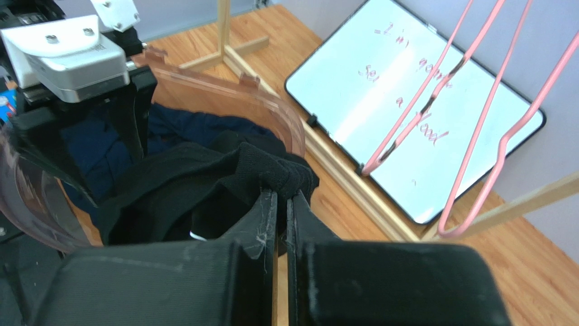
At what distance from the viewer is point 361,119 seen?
599 millimetres

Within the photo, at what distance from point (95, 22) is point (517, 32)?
60.3cm

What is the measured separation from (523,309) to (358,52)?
57.5 centimetres

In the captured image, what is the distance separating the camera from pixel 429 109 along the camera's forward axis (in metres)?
0.565

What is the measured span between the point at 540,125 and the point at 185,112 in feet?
2.118

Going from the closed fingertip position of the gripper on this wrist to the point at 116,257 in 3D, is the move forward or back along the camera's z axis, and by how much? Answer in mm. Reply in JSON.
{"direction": "back", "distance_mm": 116}

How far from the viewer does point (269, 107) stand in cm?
53.6

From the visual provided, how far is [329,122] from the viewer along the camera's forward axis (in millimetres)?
616

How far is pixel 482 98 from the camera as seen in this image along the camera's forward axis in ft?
1.774

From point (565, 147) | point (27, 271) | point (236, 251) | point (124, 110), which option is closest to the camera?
point (236, 251)

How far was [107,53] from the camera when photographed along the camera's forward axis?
0.172m

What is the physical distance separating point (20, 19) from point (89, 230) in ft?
1.134

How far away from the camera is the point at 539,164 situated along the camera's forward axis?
559 mm

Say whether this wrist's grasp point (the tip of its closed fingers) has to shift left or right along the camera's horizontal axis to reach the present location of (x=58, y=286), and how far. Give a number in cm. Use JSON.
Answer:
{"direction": "left", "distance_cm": 2.4}

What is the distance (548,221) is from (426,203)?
28.7cm

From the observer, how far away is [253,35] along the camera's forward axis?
789mm

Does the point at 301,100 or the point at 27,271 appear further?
the point at 301,100

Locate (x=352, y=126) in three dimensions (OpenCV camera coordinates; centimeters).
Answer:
(13.7, -7.4, 60.2)

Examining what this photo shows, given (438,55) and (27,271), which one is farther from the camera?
(438,55)

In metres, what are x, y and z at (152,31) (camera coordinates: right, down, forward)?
(-0.352, -0.346, 0.764)

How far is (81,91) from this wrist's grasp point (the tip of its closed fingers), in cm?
14.0

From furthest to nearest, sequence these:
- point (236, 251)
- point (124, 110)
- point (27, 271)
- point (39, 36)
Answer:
point (27, 271) > point (124, 110) > point (39, 36) > point (236, 251)

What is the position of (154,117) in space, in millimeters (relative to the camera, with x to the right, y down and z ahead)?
(-241, -81, 532)

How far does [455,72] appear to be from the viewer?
0.550 meters

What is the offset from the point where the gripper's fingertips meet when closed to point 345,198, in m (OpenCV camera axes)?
(0.118, 0.054, 0.422)

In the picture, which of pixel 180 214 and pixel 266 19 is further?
pixel 266 19

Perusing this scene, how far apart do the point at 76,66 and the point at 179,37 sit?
2.098ft
